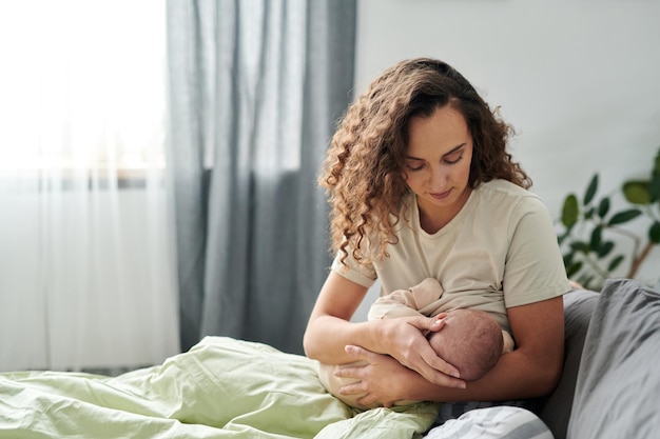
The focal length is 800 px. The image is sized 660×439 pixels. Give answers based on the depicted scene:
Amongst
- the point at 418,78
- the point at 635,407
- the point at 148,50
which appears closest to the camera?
the point at 635,407

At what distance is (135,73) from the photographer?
2.94 m

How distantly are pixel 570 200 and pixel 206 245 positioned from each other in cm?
143

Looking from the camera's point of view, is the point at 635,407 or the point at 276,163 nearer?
the point at 635,407

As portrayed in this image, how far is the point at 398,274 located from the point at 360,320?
1458 millimetres

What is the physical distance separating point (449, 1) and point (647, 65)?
89cm

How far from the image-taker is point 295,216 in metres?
3.09

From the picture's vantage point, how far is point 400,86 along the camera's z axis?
5.13 ft

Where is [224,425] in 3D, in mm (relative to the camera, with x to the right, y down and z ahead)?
(-212, 414, 1596)

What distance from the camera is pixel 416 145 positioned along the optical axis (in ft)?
5.05

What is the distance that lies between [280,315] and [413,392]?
163 cm

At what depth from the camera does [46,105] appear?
114 inches

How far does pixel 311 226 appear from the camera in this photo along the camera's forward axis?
3.10m

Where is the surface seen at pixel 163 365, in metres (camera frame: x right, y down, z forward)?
(-0.37, 0.32, 1.76)

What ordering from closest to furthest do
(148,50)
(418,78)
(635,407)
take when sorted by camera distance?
(635,407) → (418,78) → (148,50)

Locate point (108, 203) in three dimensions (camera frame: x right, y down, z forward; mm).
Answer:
(-831, -59, 2982)

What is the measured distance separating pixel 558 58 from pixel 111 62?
69.0 inches

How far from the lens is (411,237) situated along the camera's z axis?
1.73 metres

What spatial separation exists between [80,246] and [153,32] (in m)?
0.84

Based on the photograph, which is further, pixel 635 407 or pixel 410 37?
pixel 410 37

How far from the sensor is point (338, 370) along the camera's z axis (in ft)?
5.49

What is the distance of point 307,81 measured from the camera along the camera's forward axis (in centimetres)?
303

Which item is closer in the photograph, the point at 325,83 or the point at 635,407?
the point at 635,407
